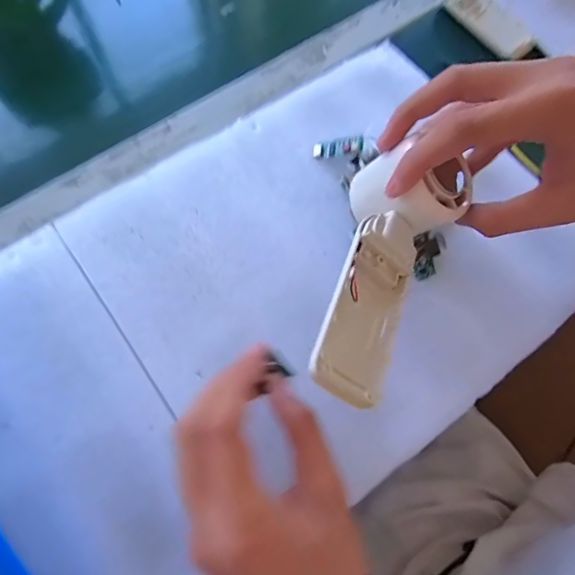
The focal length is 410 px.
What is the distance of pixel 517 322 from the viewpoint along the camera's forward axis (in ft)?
0.921

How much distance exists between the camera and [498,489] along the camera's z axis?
0.376 meters

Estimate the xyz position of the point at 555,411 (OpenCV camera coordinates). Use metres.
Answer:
(0.295, 0.137, 0.448)

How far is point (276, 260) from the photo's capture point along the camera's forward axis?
0.948ft

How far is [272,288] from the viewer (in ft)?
0.927

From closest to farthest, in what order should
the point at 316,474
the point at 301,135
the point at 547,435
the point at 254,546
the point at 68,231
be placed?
the point at 254,546 → the point at 316,474 → the point at 68,231 → the point at 301,135 → the point at 547,435

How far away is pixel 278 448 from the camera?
19.5 cm

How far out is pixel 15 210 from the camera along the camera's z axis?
1.111ft

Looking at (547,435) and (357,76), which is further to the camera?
(547,435)

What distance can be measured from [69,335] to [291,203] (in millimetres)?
180

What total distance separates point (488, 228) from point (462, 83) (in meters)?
0.081

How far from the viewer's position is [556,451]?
443 millimetres

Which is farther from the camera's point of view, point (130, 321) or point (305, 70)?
point (305, 70)

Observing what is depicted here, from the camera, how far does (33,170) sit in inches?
18.11

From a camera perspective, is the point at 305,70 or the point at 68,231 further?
the point at 305,70

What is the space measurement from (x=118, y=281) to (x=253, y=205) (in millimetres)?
110

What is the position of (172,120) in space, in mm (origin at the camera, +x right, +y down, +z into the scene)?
(-104, -152, 371)

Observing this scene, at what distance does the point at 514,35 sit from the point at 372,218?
0.337 meters

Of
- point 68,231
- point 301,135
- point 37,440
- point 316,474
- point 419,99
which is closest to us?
point 316,474

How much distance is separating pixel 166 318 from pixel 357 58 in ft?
0.932

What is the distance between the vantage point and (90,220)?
292 millimetres

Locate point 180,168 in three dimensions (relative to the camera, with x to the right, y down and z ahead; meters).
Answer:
(-0.082, -0.091, 0.312)

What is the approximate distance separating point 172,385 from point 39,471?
3.56 inches
